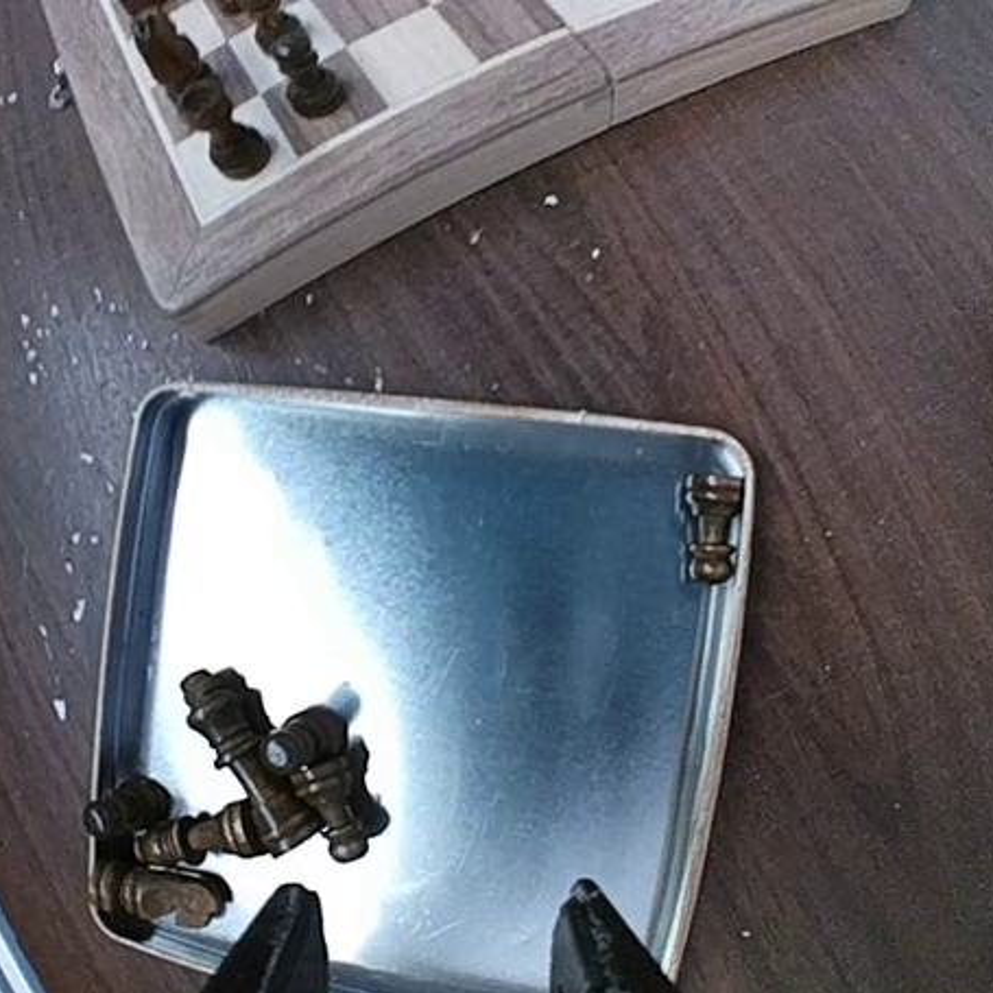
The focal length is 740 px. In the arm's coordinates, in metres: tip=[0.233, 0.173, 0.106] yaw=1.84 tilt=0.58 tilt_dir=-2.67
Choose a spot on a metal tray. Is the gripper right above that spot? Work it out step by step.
Metal tray: pixel (463, 568)
Going straight down, the gripper lands at: (484, 779)
Error right in the picture ≈ -0.004 m
Error up in the picture ≈ 0.055 m
Picture right, in the arm's axes = (cos(yaw), sin(yaw)) = (cos(1.84), sin(1.84)) = (-0.266, 0.964)
Picture up, in the arm's axes = (-sin(yaw), cos(yaw)) = (-0.964, -0.266)
Move = error right · picture right + error up · picture up = -0.004 · (-0.266, 0.964) + 0.055 · (-0.964, -0.266) = (-0.052, -0.018) m
Target = tip + move = (0.233, 0.173) + (-0.052, -0.018) = (0.181, 0.155) m
Length of the move = √((-0.052)² + (-0.018)²) = 0.055 m
Lined up (within 0.02 m)? 0.055 ≥ 0.02, so no
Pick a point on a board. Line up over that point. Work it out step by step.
Board: pixel (468, 88)
Going straight down, the gripper lands at: (484, 779)
Error right in the picture ≈ 0.004 m
Error up in the picture ≈ 0.185 m
Picture right, in the arm's axes = (cos(yaw), sin(yaw)) = (cos(1.84), sin(1.84)) = (-0.266, 0.964)
Picture up, in the arm's axes = (-sin(yaw), cos(yaw)) = (-0.964, -0.266)
Move = error right · picture right + error up · picture up = 0.004 · (-0.266, 0.964) + 0.185 · (-0.964, -0.266) = (-0.179, -0.045) m
Target = tip + move = (0.233, 0.173) + (-0.179, -0.045) = (0.054, 0.128) m
Length of the move = √((-0.179)² + (-0.045)²) = 0.185 m
Lined up already (within 0.02 m)? 0.185 ≥ 0.02, so no
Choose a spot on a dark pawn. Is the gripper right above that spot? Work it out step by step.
Dark pawn: pixel (241, 151)
Going straight down, the gripper lands at: (484, 779)
Error right in the picture ≈ -0.058 m
Error up in the picture ≈ 0.169 m
Picture right, in the arm's axes = (cos(yaw), sin(yaw)) = (cos(1.84), sin(1.84)) = (-0.266, 0.964)
Picture up, in the arm's axes = (-sin(yaw), cos(yaw)) = (-0.964, -0.266)
Move = error right · picture right + error up · picture up = -0.058 · (-0.266, 0.964) + 0.169 · (-0.964, -0.266) = (-0.147, -0.101) m
Target = tip + move = (0.233, 0.173) + (-0.147, -0.101) = (0.086, 0.072) m
Length of the move = √((-0.147)² + (-0.101)²) = 0.178 m
Lined up (within 0.02 m)? 0.178 ≥ 0.02, so no
